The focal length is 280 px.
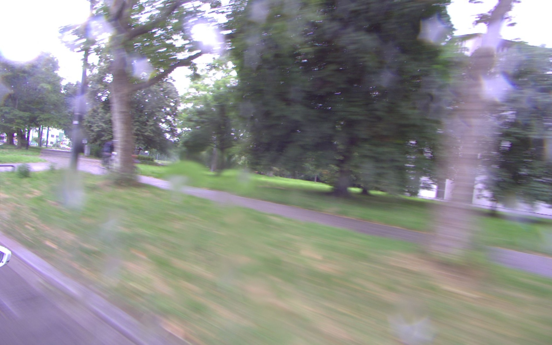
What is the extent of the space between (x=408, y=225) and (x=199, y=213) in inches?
235

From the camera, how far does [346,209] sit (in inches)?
401

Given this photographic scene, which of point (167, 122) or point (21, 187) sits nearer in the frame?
point (21, 187)

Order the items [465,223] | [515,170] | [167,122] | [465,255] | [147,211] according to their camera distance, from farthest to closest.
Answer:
[167,122]
[515,170]
[147,211]
[465,223]
[465,255]

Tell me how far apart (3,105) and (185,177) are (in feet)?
93.6

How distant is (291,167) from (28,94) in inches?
1405

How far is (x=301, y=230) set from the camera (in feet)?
19.9

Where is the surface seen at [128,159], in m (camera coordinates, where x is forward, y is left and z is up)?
(9.60, 5.04, 0.69)

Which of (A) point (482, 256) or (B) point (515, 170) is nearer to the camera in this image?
(A) point (482, 256)

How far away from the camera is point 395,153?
458 inches

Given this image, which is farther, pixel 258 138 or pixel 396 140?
pixel 258 138

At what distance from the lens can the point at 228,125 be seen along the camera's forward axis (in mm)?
22383

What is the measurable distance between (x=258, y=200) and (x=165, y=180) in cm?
645

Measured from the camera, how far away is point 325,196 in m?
16.0

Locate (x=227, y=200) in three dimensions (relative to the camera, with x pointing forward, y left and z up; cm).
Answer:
(985, 172, -69)

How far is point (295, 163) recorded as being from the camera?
1302 cm

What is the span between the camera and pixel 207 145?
22255 millimetres

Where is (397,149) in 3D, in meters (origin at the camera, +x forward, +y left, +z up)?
(11.66, -4.95, 1.22)

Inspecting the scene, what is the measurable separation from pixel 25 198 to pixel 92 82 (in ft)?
98.7

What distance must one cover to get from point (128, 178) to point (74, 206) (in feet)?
10.7

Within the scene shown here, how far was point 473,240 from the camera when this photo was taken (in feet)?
12.7

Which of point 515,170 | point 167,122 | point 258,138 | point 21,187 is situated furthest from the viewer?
point 167,122

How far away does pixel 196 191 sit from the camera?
456 inches
